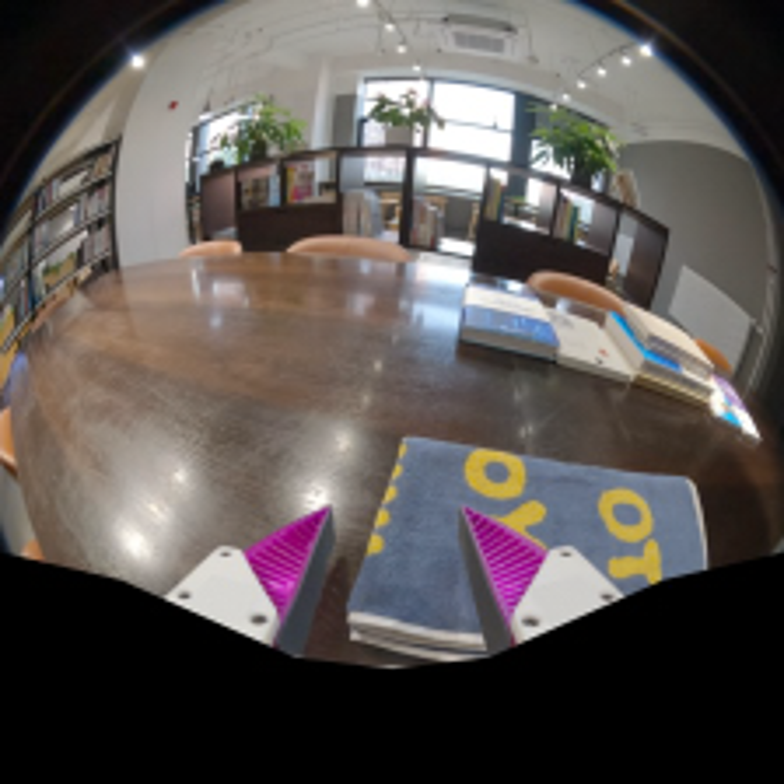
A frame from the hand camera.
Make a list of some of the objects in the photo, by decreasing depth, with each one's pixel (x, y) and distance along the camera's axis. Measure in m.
dark wooden bookshelf: [288, 218]; 1.518 m
book: [299, 176]; 1.394 m
orange chair: [323, 243]; 0.838 m
orange chair: [589, 292]; 0.741 m
book: [491, 316]; 0.452 m
book: [586, 344]; 0.444 m
folded blue towel: [540, 526]; 0.195 m

